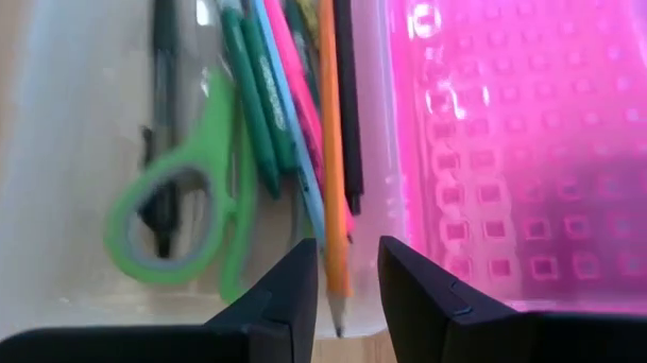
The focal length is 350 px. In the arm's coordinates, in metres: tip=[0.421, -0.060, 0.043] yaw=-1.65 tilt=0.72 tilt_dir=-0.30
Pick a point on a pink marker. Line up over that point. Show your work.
Pink marker: at (308, 116)
Where the gripper would land: (322, 266)
Error right in the picture ≈ -0.010 m
Error up in the picture ≈ 0.059 m
Picture right, in the arm's axes = (cos(yaw), sin(yaw)) = (cos(-1.65), sin(-1.65)) = (-0.079, -0.997)
Picture up, in the arm's axes = (-sin(yaw), cos(yaw)) = (0.997, -0.079)
Move = error right × picture right + error up × picture up = -0.010 × (-0.079, -0.997) + 0.059 × (0.997, -0.079) = (0.060, 0.005) m
New position = tip + move = (0.421, -0.060) + (0.060, 0.005) = (0.481, -0.055) m
Length of the move = √(0.060² + 0.005²) = 0.060 m
Lined up already (within 0.02 m)? 0.060 ≥ 0.02, so no
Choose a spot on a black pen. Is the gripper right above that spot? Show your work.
Black pen: at (351, 196)
Where the gripper would land: (322, 266)
Error right in the picture ≈ 0.009 m
Error up in the picture ≈ 0.026 m
Picture right, in the arm's axes = (cos(yaw), sin(yaw)) = (cos(-1.65), sin(-1.65)) = (-0.079, -0.997)
Picture up, in the arm's axes = (-sin(yaw), cos(yaw)) = (0.997, -0.079)
Move = error right × picture right + error up × picture up = 0.009 × (-0.079, -0.997) + 0.026 × (0.997, -0.079) = (0.025, -0.011) m
New position = tip + move = (0.421, -0.060) + (0.025, -0.011) = (0.446, -0.071) m
Length of the move = √(0.025² + (-0.011)²) = 0.027 m
Lined up (within 0.02 m)? 0.027 ≥ 0.02, so no
